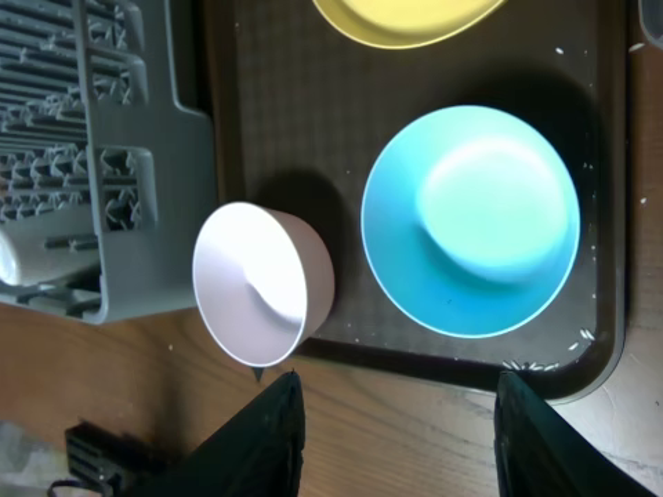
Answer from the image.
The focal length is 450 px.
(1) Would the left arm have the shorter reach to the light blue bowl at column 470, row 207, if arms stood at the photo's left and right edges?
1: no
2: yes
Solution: 1
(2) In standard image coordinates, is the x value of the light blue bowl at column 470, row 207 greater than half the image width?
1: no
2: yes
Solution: 2
